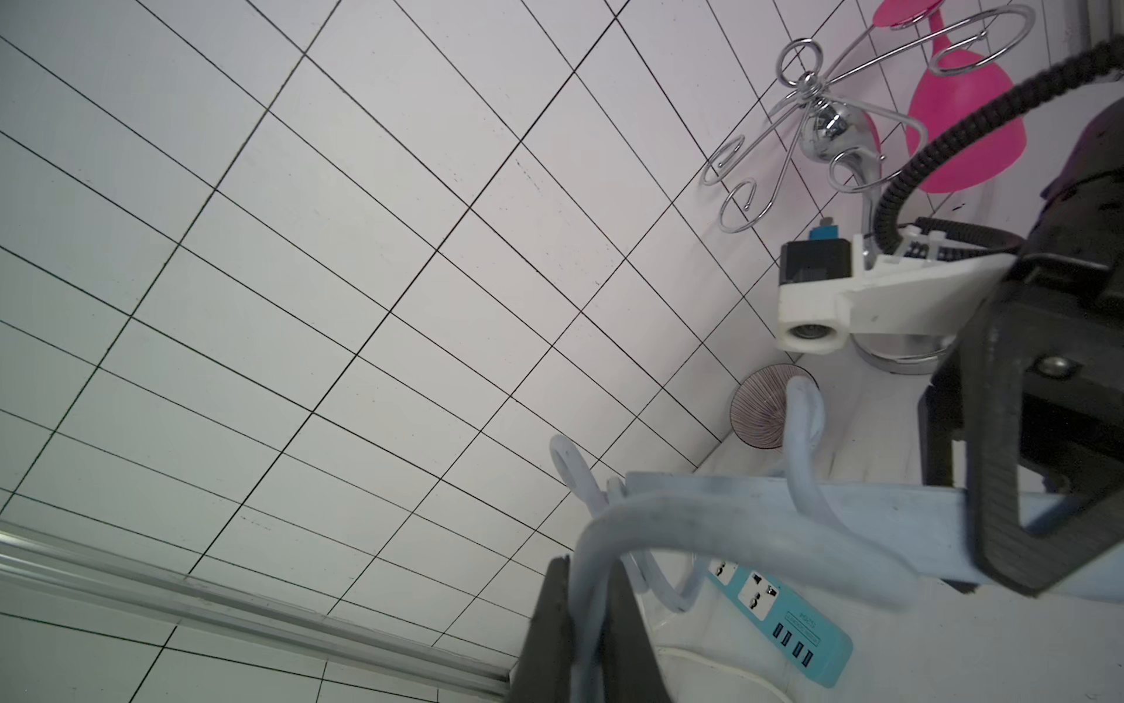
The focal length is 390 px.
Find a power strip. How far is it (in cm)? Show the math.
Pixel: (794, 625)
Edges: (764, 636), (798, 594)
Apparent size = √((798 - 764)² + (636 - 594)²) = 54 px
Real size ≈ 5.0 cm
Distance = focal length · real size / apparent size = 390 · 5.0 / 54 = 36.1 cm
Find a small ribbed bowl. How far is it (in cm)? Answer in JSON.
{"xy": [758, 403], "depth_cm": 52.6}
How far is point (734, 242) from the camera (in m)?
0.48
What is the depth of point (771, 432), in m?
0.50
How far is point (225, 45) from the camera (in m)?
0.29
